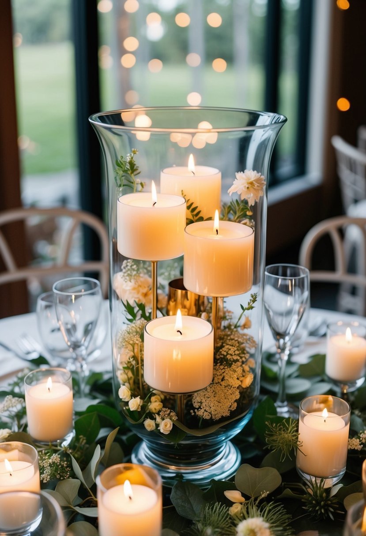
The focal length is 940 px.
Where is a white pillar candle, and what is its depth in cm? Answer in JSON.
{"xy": [218, 258], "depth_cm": 86.3}
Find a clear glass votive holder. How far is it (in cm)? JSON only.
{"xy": [323, 438], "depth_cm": 87.8}
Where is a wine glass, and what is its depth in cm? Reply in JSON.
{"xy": [285, 317], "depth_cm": 105.0}
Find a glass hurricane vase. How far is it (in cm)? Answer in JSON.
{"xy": [186, 278], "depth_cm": 88.5}
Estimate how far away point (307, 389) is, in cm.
109.3
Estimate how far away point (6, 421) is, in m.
0.996
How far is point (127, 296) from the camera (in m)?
0.939
